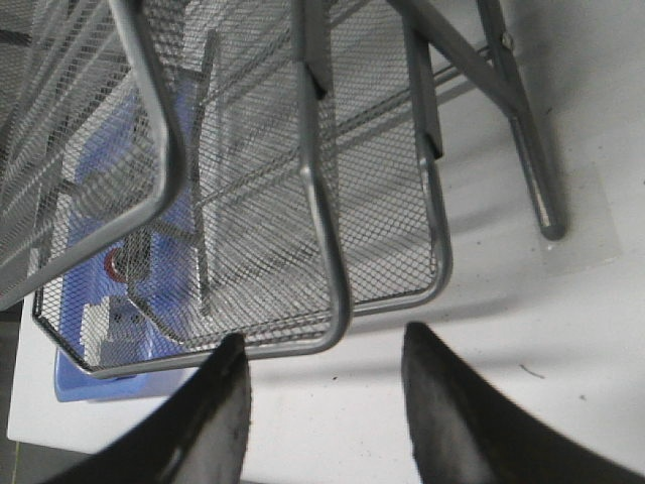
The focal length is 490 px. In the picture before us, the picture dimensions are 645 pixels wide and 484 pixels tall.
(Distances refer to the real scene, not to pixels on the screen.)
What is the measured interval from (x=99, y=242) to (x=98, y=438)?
18.36 inches

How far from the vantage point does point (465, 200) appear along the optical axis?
0.247m

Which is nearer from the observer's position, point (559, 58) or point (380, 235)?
point (559, 58)

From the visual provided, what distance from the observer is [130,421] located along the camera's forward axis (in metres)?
0.488

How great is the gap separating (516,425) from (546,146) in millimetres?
179

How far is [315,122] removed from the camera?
0.452ft

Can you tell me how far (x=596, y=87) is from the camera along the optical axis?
8.30 inches

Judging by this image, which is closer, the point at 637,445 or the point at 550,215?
the point at 637,445

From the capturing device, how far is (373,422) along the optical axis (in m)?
0.264

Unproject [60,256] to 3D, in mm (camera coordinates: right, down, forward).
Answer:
(-94, 10, 183)

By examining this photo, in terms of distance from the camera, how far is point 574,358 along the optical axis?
0.199 metres

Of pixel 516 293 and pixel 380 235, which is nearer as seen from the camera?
pixel 516 293

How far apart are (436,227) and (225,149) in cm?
24.9

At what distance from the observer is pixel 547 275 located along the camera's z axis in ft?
0.694

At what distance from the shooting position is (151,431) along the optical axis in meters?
0.074

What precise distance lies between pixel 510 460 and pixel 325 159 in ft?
0.303

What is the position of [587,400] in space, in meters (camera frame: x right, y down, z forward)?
(0.103, 0.066, 0.193)
